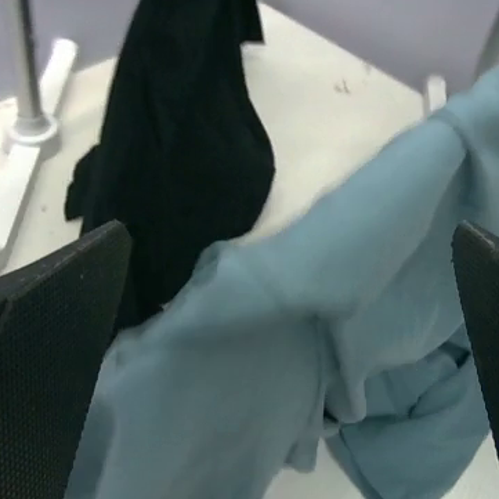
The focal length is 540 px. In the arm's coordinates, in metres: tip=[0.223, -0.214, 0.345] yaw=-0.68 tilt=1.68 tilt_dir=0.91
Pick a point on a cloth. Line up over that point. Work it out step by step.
Cloth: pixel (319, 329)
Going straight down, the gripper lands at: (250, 399)
Offset right in the picture ≈ 0.022 m
Offset up in the picture ≈ 0.016 m
Picture right, in the arm's axes = (cos(yaw), sin(yaw)) = (cos(-0.68), sin(-0.68)) = (0.778, -0.629)
Picture up, in the arm's axes = (-sin(yaw), cos(yaw)) = (0.629, 0.778)
Move = offset right · picture right + offset up · picture up = 0.022 · (0.778, -0.629) + 0.016 · (0.629, 0.778) = (0.027, -0.001) m
Target = tip + move = (0.223, -0.214) + (0.027, -0.001) = (0.250, -0.215) m
Distance to move = √(0.027² + (-0.001)²) = 0.027 m
Lined up before moving (within 0.02 m)? 0.027 ≥ 0.02, so no
